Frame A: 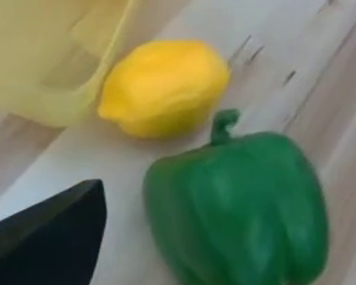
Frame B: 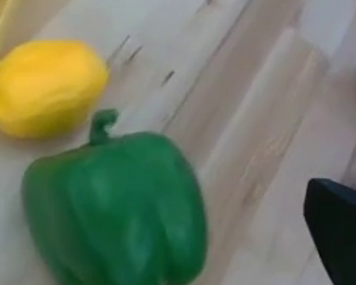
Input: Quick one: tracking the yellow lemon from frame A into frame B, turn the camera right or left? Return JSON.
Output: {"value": "left"}
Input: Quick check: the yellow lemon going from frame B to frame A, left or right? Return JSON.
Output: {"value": "right"}
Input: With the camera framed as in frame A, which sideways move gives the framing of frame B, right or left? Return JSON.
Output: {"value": "right"}
